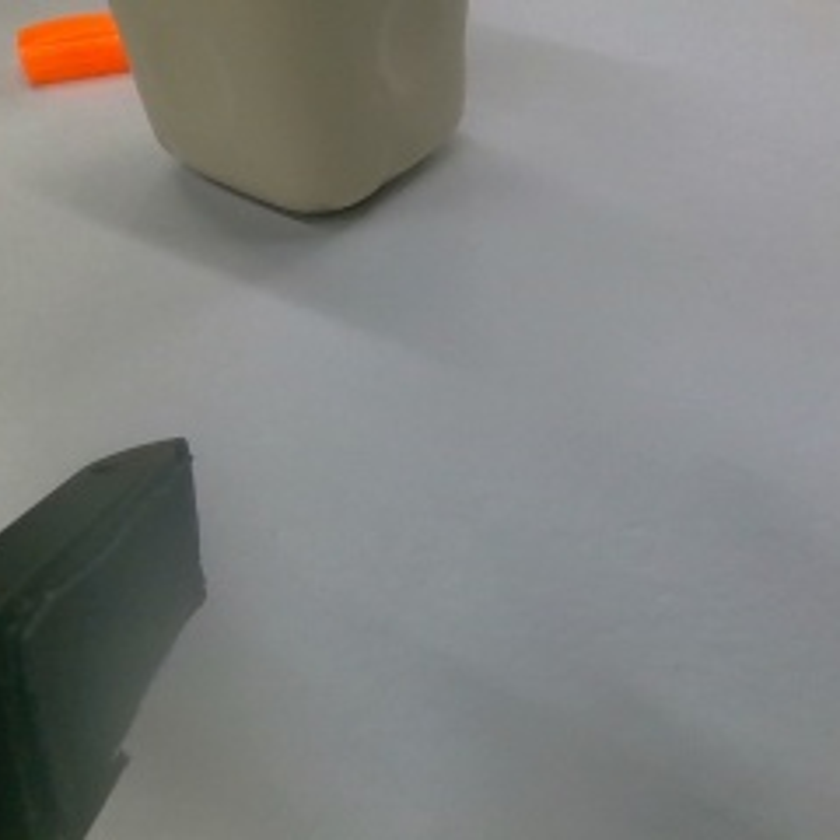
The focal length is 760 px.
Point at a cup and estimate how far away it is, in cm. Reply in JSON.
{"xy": [295, 85], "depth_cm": 19.2}
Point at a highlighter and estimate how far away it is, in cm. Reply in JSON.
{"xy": [75, 47], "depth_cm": 28.1}
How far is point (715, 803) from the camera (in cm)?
12.2
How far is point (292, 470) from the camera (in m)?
0.17
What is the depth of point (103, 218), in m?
0.23
